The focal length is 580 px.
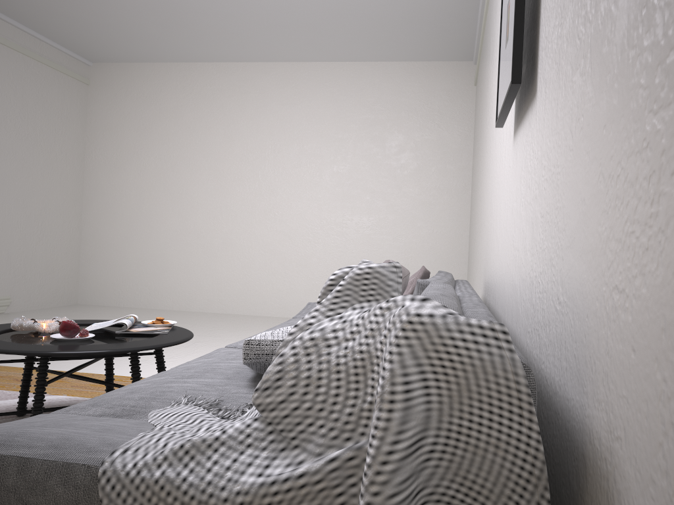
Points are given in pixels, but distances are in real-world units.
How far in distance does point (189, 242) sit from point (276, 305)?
142 cm

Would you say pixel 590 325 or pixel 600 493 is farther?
pixel 590 325

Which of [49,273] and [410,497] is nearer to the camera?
[410,497]

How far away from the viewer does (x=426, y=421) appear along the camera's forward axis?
844 mm

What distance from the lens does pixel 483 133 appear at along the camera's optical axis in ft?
15.1

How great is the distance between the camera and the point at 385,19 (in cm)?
586

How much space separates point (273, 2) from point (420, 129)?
2.33 m

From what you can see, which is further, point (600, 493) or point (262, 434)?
point (262, 434)

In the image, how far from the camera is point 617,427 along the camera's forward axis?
28.7 inches

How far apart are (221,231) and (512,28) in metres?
6.16

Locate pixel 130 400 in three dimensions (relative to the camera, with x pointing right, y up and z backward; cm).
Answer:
(-57, -37, -145)

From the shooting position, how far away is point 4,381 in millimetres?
3408

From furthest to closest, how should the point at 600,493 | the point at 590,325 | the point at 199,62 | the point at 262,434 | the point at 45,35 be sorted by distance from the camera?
1. the point at 199,62
2. the point at 45,35
3. the point at 262,434
4. the point at 590,325
5. the point at 600,493

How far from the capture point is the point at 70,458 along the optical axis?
36.8 inches

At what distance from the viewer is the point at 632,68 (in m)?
0.74

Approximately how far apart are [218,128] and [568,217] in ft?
22.7

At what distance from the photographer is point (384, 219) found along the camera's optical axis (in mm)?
7138

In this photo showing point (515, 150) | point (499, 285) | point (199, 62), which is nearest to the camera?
point (515, 150)

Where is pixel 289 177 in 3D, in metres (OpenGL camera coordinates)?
(-0.88, 0.95, -7.32)

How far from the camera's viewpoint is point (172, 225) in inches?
298

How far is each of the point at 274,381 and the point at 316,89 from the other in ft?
22.0

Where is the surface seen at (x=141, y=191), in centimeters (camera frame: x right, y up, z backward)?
(-287, 81, -763)

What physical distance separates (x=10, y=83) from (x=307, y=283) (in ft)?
13.1
